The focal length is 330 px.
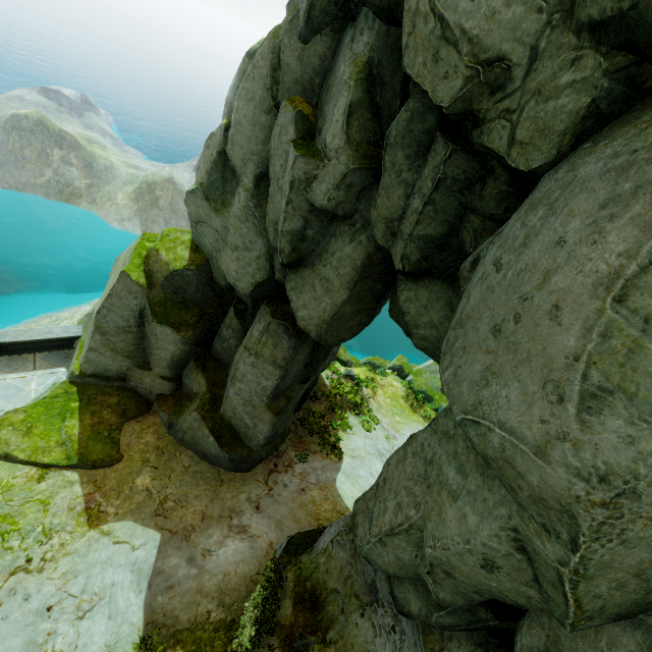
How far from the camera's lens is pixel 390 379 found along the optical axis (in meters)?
26.2

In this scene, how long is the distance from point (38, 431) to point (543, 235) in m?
15.4

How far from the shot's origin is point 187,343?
1259cm

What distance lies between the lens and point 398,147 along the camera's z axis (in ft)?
17.2

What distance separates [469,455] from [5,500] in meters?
13.7

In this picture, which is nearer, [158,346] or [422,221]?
[422,221]

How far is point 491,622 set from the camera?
4164 mm

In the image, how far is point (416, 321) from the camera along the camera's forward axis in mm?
6043

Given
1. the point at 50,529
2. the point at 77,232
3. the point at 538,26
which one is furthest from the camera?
the point at 77,232

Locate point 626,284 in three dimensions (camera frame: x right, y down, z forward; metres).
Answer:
(1.85, -0.25, 2.01)

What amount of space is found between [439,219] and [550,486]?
3.62 meters

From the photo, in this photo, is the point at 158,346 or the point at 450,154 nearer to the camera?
the point at 450,154

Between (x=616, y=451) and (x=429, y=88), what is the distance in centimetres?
430

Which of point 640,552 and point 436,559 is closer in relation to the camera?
point 640,552

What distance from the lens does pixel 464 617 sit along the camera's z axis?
4477 millimetres

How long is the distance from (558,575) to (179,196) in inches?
1904

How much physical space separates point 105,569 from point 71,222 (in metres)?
41.6

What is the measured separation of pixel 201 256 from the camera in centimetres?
1235

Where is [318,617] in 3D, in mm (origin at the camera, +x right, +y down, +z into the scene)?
(-163, 6229, 6957)

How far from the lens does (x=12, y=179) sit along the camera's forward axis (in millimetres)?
36656

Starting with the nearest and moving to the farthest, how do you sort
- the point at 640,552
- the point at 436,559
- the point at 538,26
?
1. the point at 640,552
2. the point at 538,26
3. the point at 436,559

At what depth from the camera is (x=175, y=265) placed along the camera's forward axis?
471 inches

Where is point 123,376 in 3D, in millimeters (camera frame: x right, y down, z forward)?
(-8524, 2126, 13742)
